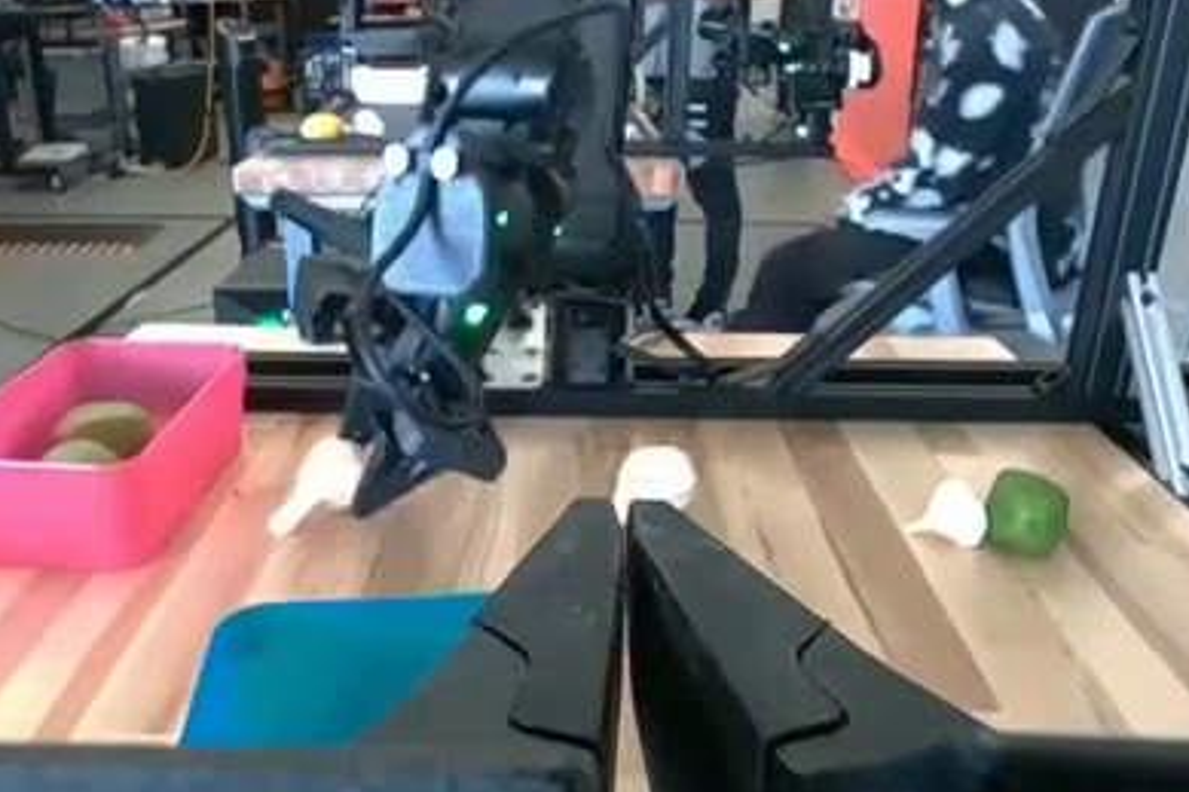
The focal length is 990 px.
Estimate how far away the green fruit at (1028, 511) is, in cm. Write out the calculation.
True size ≈ 4.6 cm
Opposite edges: (1028, 472), (1028, 558)
Apparent size = 558 − 472 = 86 px
Depth = focal length × true size ÷ apparent size = 990 × 4.6 ÷ 86 = 53.0 cm
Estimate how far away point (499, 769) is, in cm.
3.5
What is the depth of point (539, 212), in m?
0.491
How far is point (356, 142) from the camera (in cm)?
185.5
